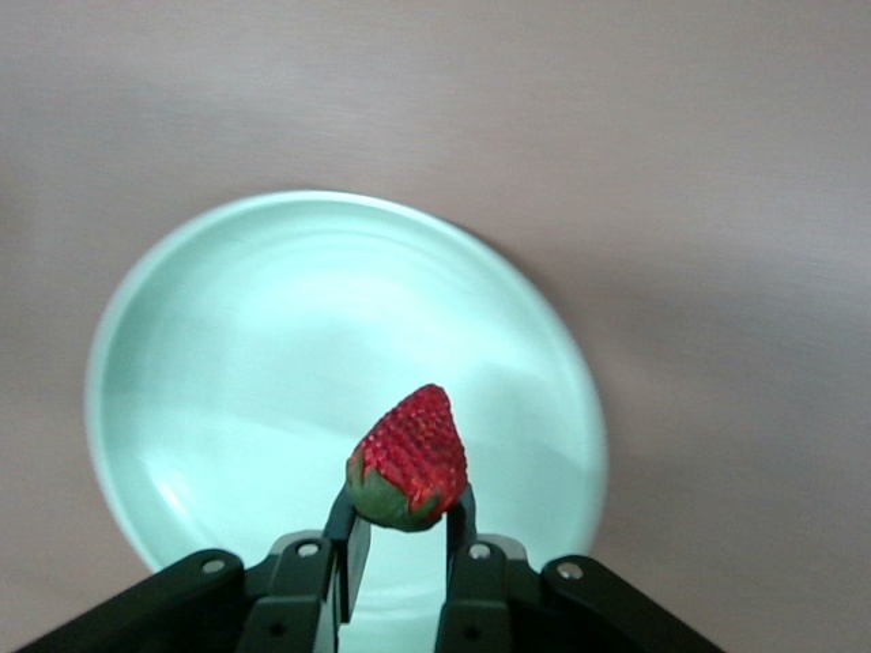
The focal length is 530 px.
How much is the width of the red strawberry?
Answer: I'd put it at 3.4cm.
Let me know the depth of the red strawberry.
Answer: 12.8cm.
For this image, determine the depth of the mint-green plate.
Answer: Depth: 21.6cm.
